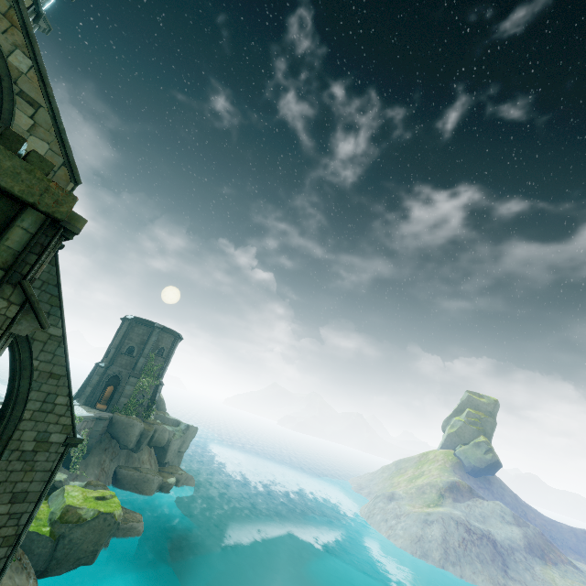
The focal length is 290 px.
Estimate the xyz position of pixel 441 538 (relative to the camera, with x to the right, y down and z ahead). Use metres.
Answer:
(16.58, 27.40, 32.66)

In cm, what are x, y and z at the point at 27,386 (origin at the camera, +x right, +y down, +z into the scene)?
(-864, 306, 955)

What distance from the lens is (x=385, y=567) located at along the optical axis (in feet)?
98.8

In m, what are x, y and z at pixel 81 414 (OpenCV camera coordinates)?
(-17.20, 9.85, 23.78)

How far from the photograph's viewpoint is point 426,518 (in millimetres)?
35219

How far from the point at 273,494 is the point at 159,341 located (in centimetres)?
4874

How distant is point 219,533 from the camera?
3722cm

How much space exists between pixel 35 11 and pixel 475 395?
8200 centimetres

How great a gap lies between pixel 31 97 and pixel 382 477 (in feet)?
245

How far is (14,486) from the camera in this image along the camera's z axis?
30.4ft

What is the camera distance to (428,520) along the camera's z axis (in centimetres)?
3488

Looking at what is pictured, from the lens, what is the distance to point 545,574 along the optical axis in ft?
100

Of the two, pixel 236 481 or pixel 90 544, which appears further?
pixel 236 481

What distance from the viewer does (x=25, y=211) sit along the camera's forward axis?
20.8 feet

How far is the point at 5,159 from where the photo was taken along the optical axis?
6.00 metres

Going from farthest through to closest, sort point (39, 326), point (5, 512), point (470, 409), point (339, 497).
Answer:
point (470, 409) > point (339, 497) > point (5, 512) > point (39, 326)

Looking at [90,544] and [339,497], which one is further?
[339,497]

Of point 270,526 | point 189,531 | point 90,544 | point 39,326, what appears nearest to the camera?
point 39,326

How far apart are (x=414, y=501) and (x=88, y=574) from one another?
128 feet

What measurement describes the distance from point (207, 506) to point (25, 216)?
60.3 m

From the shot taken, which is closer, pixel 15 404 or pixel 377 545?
pixel 15 404

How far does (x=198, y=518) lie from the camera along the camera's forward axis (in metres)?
46.8

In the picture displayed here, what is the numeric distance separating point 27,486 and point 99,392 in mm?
23285
